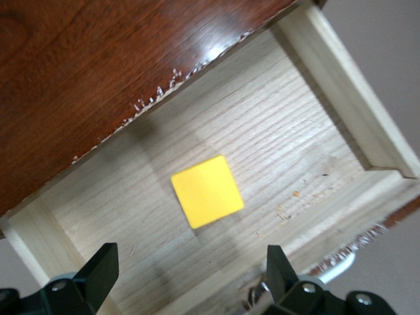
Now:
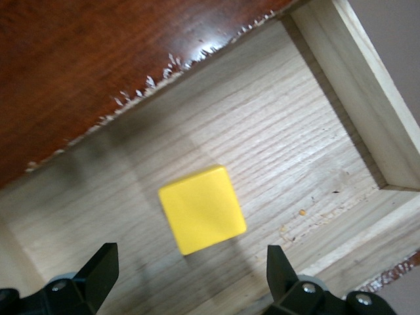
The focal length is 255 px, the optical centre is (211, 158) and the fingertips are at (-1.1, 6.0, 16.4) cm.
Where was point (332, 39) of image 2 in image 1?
[311, 43]
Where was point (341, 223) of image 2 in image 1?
[330, 201]
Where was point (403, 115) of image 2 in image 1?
[373, 103]
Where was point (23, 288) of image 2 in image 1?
[67, 261]
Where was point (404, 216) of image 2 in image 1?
[381, 191]
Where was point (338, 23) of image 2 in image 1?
[313, 30]
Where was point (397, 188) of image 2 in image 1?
[379, 168]
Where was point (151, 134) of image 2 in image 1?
[164, 133]
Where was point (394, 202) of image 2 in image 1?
[374, 180]
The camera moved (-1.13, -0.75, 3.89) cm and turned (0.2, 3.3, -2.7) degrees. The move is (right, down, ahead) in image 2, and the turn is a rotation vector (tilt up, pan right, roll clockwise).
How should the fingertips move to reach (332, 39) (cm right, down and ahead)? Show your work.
In image 1: (311, 43)
Lens distortion: small
With the camera's turn undone = (311, 43) rotated by (-0.2, -3.3, 2.7) degrees = (299, 51)
Parallax in x = 299 - 332 = -33 px
Pixels from centre = 299 - 211 = 88 px
Depth = (focal length × move right - pixels from centre × move ahead) / parallax = (255 × (-1.13) - 88 × 3.89) / (-33) = (-288.15 - 342.32) / (-33) = -630.47 / (-33) = 19.1 cm
Right of the camera ≈ 9.2 cm
Down from the camera ≈ -9.1 cm
Offset = (right, down, depth) - fingertips = (9.2, -9.1, 19.1) - (-1.1, 6.0, 16.4) = (10.3, -15.1, 2.7) cm
Is that point where the fingertips would close? no
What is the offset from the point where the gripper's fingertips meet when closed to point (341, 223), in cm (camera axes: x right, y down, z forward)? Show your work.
In image 1: (330, 201)
Lens distortion: small
With the camera's turn undone = (330, 201) rotated by (-0.2, -3.3, 2.7) degrees = (311, 206)
Parallax in x = 311 - 341 = -30 px
Pixels from centre = 311 - 211 = 100 px
Depth = (focal length × move right - pixels from centre × move ahead) / parallax = (255 × (-1.13) - 100 × 3.89) / (-30) = (-288.15 - 389) / (-30) = -677.15 / (-30) = 22.6 cm
Right of the camera = (x - centre x) × depth / focal length = (341 - 211) × 22.6 / 255 = 11.5 cm
Down from the camera = (y - centre y) × depth / focal length = (223 - 158) × 22.6 / 255 = 5.8 cm
Offset = (right, down, depth) - fingertips = (11.5, 5.8, 22.6) - (-1.1, 6.0, 16.4) = (12.6, -0.2, 6.2) cm
Is that point where the fingertips would close? no
